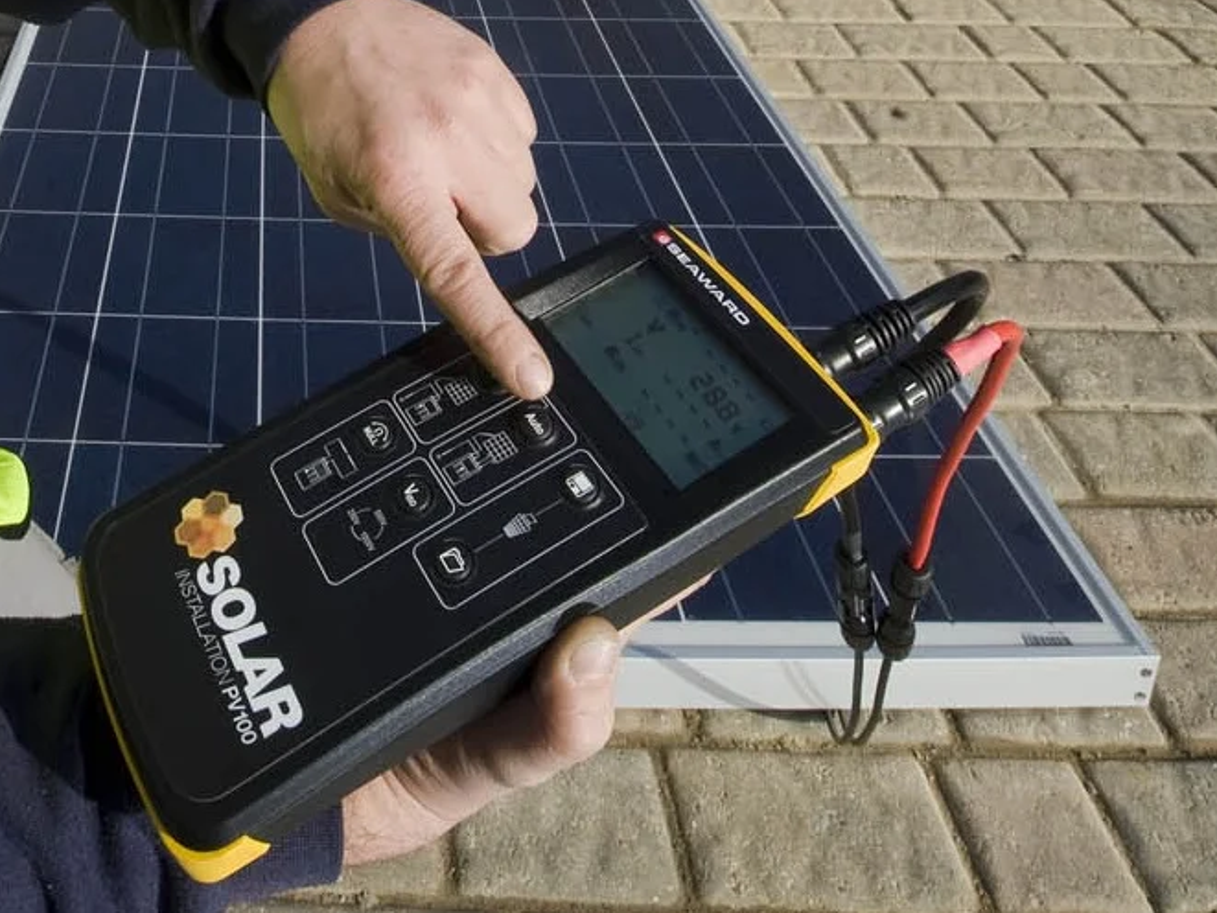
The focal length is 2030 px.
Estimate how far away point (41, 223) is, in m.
1.05
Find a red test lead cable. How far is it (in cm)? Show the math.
Location: (982, 404)
Endpoints: (912, 567), (1002, 321)
Apparent size = √((1002 − 912)² + (567 − 321)²) = 262 px
True size ≈ 8.8 cm
Distance = focal length × true size / apparent size = 2030 × 8.8 / 262 = 68.2 cm
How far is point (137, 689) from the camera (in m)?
0.57
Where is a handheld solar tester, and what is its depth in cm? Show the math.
Location: (446, 534)
Endpoints: (115, 728), (794, 341)
Apparent size = √((794 − 115)² + (728 − 341)²) = 782 px
True size ≈ 23.0 cm
Distance = focal length × true size / apparent size = 2030 × 23.0 / 782 = 59.7 cm
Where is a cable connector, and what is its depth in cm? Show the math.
Location: (903, 608)
Endpoints: (892, 659), (904, 553)
Apparent size = √((904 − 892)² + (659 − 553)²) = 107 px
True size ≈ 4.1 cm
Distance = focal length × true size / apparent size = 2030 × 4.1 / 107 = 77.8 cm
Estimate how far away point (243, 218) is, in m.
1.07
